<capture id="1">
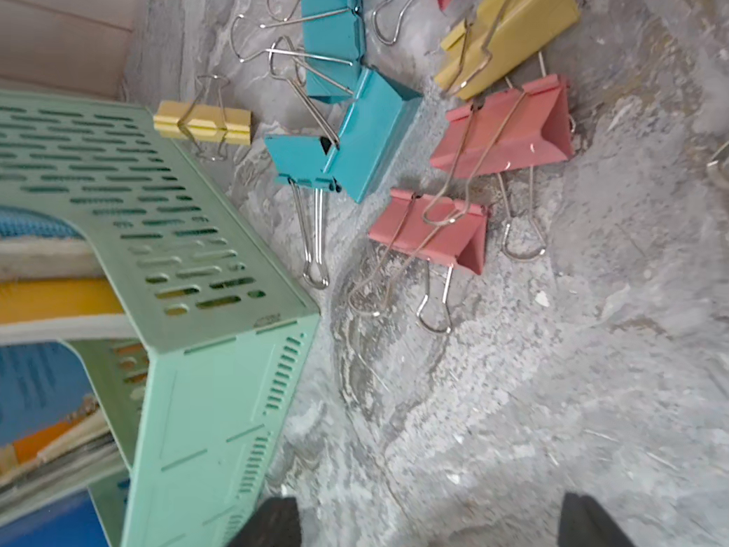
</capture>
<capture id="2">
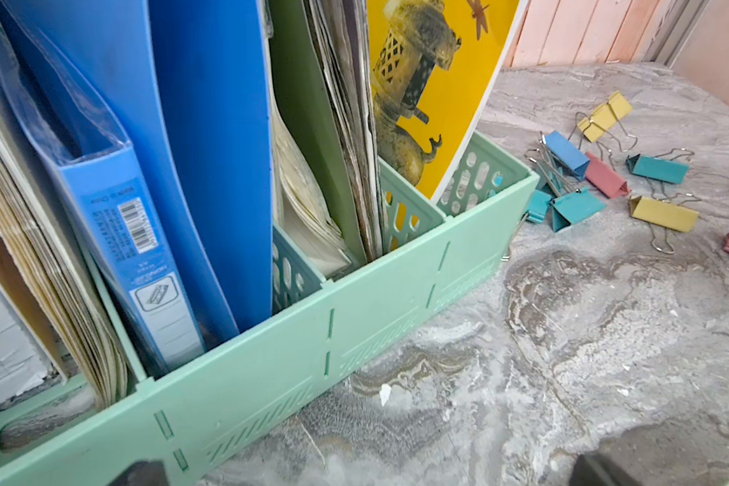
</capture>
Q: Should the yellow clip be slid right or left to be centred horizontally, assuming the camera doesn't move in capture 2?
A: Left
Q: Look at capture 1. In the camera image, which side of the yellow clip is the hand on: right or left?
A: Left
